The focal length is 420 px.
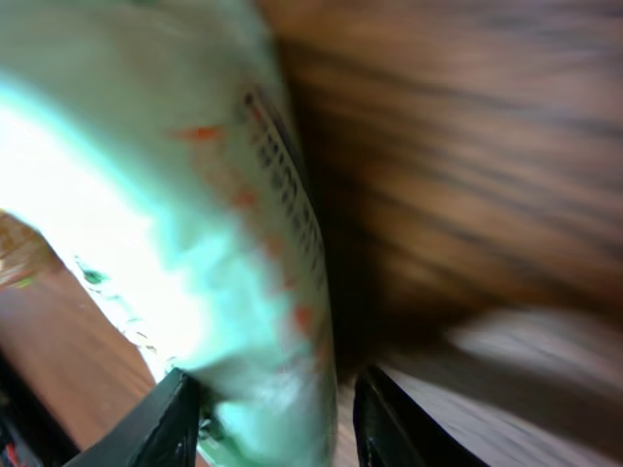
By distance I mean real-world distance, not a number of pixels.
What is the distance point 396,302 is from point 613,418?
0.041m

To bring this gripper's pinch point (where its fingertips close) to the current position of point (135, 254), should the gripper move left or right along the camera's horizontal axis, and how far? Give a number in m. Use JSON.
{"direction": "left", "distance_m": 0.023}

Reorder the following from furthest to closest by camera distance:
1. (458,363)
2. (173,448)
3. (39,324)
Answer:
(39,324), (458,363), (173,448)

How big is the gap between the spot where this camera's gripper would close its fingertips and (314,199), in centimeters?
4.3

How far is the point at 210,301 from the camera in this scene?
3.01 inches

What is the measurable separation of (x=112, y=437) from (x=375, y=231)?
0.061 m

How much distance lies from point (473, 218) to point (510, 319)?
0.067 ft

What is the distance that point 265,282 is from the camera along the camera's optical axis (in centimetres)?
7.7

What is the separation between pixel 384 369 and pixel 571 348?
0.041 metres

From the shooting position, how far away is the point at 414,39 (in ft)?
0.238

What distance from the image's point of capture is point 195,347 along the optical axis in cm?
8.0

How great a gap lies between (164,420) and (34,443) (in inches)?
16.37

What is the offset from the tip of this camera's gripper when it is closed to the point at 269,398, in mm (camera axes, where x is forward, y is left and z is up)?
(-8, 1, 0)

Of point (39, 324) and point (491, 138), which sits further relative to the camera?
point (39, 324)

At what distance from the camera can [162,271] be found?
7.4 cm

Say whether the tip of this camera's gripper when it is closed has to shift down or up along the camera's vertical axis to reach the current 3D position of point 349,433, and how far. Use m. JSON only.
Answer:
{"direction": "down", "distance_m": 0.023}

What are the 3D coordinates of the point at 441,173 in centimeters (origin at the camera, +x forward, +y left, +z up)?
(7.8, -2.3, 1.1)

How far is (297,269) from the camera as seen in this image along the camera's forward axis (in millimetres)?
80

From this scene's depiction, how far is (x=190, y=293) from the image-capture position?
0.076 m

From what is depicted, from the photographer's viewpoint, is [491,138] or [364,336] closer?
[491,138]

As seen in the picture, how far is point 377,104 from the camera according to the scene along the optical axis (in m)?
0.081

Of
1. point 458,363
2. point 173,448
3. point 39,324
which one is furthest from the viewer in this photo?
point 39,324

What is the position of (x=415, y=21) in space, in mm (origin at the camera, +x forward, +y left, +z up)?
(71, -17, 36)

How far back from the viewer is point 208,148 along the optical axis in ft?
0.230

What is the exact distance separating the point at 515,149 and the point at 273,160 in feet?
0.133

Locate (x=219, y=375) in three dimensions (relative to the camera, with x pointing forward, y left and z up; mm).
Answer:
(84, 19, -29)

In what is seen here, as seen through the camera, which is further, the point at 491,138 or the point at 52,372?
the point at 52,372
